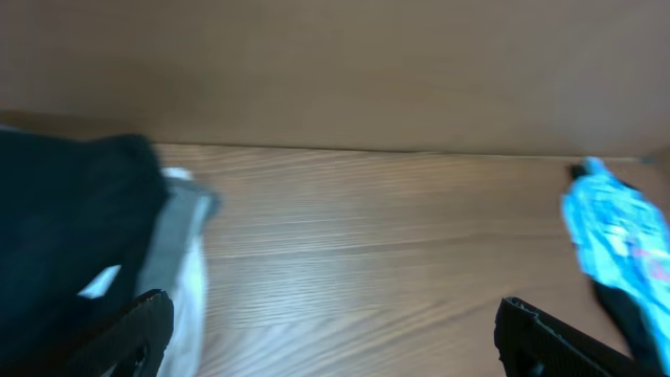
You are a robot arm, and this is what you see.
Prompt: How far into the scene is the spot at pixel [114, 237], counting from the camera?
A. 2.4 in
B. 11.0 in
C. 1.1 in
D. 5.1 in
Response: B

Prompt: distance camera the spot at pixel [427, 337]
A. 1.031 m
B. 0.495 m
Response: B

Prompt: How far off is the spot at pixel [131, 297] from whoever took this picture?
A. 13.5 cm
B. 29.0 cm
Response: B

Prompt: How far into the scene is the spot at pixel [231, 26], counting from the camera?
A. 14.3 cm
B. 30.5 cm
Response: B

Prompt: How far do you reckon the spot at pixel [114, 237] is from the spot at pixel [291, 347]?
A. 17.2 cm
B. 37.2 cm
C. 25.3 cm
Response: C

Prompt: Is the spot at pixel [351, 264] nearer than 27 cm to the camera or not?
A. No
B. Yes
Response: A

